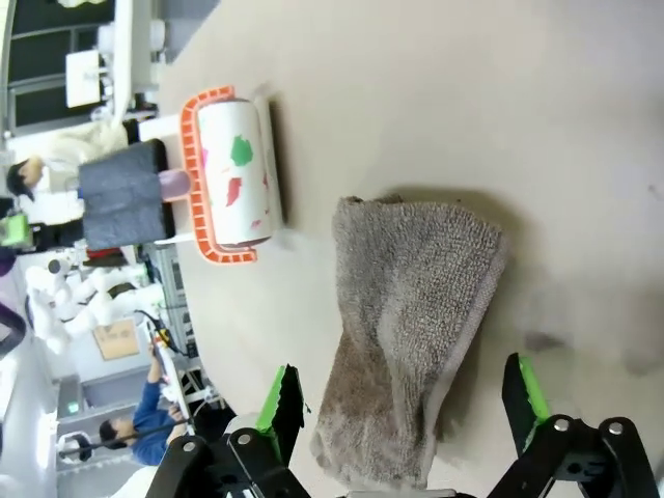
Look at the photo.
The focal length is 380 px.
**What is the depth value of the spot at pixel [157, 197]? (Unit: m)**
About 0.271 m.

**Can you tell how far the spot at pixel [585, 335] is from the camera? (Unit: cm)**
About 12.1 cm.

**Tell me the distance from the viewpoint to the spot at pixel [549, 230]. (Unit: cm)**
About 12.8 cm.

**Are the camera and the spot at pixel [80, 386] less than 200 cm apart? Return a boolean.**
False

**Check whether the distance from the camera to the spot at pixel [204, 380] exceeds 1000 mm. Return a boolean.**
True

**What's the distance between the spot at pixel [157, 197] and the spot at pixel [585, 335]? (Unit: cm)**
About 28.7 cm.

